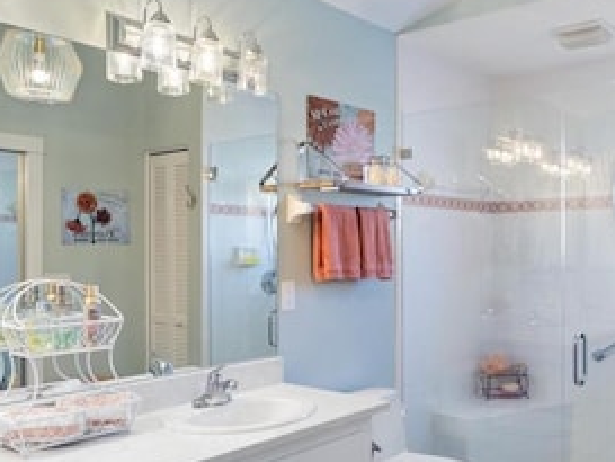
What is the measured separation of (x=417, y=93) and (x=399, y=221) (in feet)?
2.32

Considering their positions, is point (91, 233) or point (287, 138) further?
point (287, 138)

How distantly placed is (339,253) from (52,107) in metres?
1.31

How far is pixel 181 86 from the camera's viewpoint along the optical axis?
8.12 feet

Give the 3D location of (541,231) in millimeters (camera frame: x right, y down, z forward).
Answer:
(1253, 0, 3521)

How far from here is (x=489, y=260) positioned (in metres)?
3.75

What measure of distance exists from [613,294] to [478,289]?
0.75m

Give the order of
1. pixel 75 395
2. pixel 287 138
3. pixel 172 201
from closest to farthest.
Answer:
pixel 75 395, pixel 172 201, pixel 287 138

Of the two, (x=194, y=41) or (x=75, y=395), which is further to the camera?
(x=194, y=41)

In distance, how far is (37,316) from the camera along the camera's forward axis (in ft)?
6.89

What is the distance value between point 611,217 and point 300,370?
176 cm

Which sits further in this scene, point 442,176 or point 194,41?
point 442,176

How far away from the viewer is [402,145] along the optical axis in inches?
138

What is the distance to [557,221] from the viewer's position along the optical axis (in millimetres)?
3468

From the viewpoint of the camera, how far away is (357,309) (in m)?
3.23

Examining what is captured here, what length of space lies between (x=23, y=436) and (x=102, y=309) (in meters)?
0.49

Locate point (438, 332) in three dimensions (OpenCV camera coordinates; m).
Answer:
(0.72, 0.55, 3.66)

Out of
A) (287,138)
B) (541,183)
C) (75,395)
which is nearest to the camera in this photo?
(75,395)

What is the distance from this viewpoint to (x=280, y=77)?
2.92 metres

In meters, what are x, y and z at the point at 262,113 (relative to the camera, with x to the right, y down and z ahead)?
(-0.17, -0.47, 2.84)

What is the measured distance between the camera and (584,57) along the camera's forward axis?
11.9 feet

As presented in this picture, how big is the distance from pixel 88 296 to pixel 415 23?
81.9 inches

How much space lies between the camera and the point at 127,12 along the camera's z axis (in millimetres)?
2433
